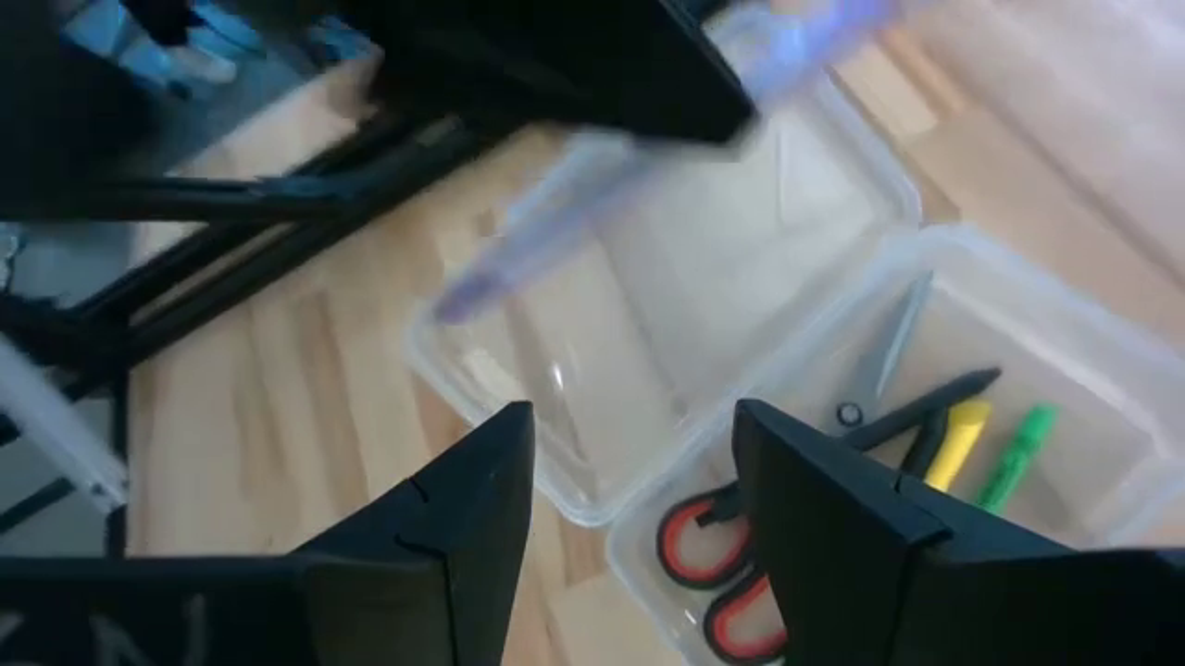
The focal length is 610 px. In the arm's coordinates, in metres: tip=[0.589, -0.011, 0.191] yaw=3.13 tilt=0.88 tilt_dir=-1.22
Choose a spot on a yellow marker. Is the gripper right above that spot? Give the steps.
Yellow marker: pixel (969, 413)
Where the gripper would land: (781, 542)
Error right in the image ≈ 0.084 m
Error up in the image ≈ 0.048 m
Image right, in the arm's axes = (cos(yaw), sin(yaw)) = (cos(3.13), sin(3.13)) = (-1.000, 0.012)
Image up, in the arm's axes = (-sin(yaw), cos(yaw)) = (-0.012, -1.000)
Move = error right * image right + error up * image up = 0.084 * (-1.000, 0.012) + 0.048 * (-0.012, -1.000) = (-0.085, -0.047) m
Target = tip + move = (0.589, -0.011) + (-0.085, -0.047) = (0.504, -0.058) m
Distance to move = sqrt((-0.085)^2 + (-0.047)^2) = 0.097 m
Lined up (within 0.02 m)? 0.097 >= 0.02, so no
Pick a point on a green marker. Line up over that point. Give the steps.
Green marker: pixel (1039, 422)
Where the gripper would land: (781, 542)
Error right in the image ≈ 0.109 m
Error up in the image ≈ 0.042 m
Image right, in the arm's axes = (cos(yaw), sin(yaw)) = (cos(3.13), sin(3.13)) = (-1.000, 0.012)
Image up, in the arm's axes = (-sin(yaw), cos(yaw)) = (-0.012, -1.000)
Move = error right * image right + error up * image up = 0.109 * (-1.000, 0.012) + 0.042 * (-0.012, -1.000) = (-0.110, -0.041) m
Target = tip + move = (0.589, -0.011) + (-0.110, -0.041) = (0.479, -0.052) m
Distance to move = sqrt((-0.110)^2 + (-0.041)^2) = 0.117 m
Lined up before moving (within 0.02 m)? 0.117 >= 0.02, so no
